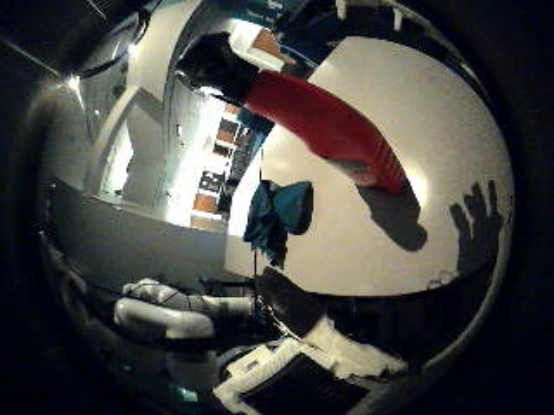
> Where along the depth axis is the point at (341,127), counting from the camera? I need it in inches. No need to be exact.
3in
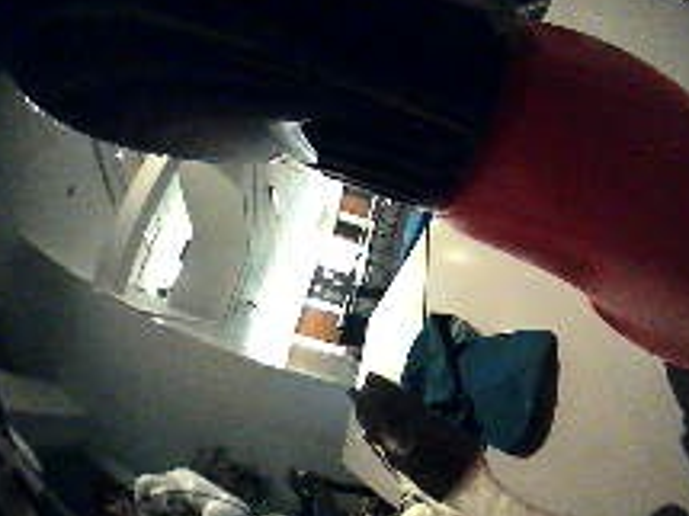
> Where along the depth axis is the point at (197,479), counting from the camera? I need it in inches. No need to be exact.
15in
